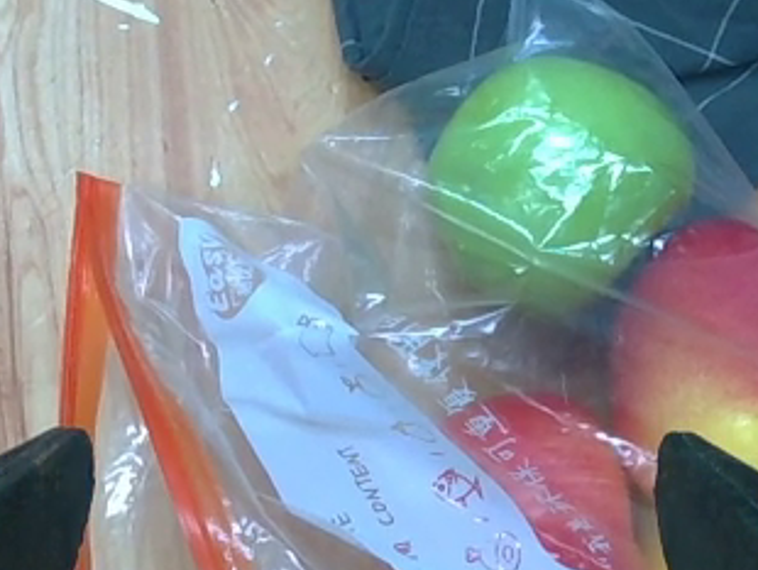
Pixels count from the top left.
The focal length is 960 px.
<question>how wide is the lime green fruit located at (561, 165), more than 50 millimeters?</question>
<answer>yes</answer>
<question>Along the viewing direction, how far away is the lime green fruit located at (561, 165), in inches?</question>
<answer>approx. 10.5 inches</answer>
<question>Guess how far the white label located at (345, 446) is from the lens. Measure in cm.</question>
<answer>approx. 23.8 centimeters</answer>
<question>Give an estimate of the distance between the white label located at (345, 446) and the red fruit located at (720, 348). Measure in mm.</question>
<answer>approx. 98 millimeters</answer>
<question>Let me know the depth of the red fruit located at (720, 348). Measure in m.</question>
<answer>approx. 0.241 meters</answer>
